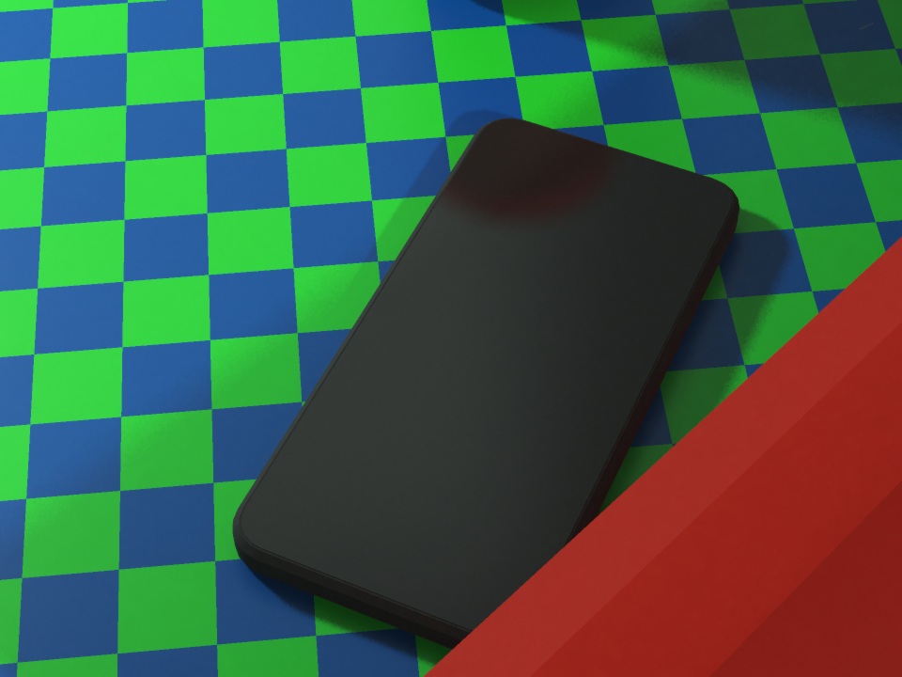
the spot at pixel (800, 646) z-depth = 37.9 centimetres
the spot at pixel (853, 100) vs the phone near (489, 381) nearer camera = the phone near (489, 381)
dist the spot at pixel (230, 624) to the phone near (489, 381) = 7.9 centimetres
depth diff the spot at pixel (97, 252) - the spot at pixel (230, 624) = 6.6 centimetres
